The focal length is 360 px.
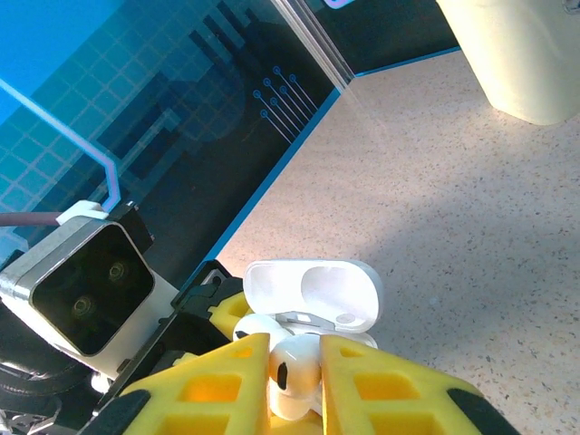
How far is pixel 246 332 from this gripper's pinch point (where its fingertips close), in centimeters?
3.1

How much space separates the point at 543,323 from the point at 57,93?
2.381 ft

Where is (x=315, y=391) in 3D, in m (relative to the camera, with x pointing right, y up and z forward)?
(0.006, -0.044, 0.092)

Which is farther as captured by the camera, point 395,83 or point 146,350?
point 395,83

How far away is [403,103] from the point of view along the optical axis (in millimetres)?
598

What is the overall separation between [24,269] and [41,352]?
0.263 ft

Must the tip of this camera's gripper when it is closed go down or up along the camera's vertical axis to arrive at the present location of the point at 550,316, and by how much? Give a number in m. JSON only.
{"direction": "down", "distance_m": 0.038}

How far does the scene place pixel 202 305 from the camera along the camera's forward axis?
165 mm

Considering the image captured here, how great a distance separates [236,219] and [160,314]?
23.57 inches

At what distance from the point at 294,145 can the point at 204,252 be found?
1.026 ft

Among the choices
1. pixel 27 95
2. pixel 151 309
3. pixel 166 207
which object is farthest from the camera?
pixel 166 207

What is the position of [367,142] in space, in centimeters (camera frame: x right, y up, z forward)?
(12.8, 13.2, 59.7)

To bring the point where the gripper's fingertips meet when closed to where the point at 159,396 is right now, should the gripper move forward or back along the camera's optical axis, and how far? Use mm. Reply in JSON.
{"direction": "back", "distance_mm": 31}

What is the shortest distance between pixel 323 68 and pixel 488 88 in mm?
487

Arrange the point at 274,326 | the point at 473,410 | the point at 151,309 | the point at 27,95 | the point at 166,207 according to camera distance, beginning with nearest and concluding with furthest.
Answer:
the point at 473,410, the point at 274,326, the point at 151,309, the point at 27,95, the point at 166,207

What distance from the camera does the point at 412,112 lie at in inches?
22.11

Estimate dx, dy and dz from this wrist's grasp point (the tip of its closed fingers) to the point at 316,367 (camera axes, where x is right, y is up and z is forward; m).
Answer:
(0.005, -0.002, -0.004)

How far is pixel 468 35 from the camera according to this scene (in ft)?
1.216

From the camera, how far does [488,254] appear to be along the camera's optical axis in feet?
1.087

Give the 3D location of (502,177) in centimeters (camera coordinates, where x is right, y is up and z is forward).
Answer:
(22.5, 4.7, 37.4)

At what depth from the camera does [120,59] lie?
2.052ft

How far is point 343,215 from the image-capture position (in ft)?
1.694

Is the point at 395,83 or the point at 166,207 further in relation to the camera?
the point at 166,207

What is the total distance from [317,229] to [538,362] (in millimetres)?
328

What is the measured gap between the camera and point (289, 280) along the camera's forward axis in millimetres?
123

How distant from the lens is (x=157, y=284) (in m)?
0.177

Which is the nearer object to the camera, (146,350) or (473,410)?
(473,410)
